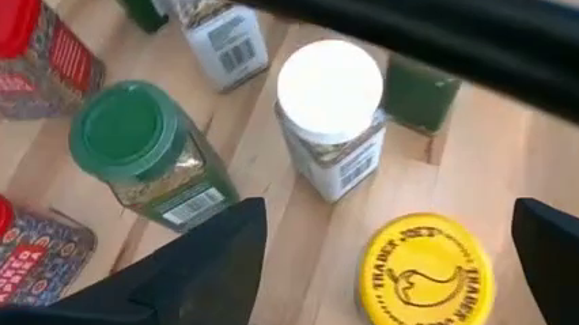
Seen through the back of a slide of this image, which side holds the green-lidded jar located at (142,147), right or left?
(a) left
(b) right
b
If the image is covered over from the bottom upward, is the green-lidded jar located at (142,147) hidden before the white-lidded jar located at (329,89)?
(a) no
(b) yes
b
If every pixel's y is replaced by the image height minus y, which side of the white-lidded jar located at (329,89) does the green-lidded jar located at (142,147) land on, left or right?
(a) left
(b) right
a
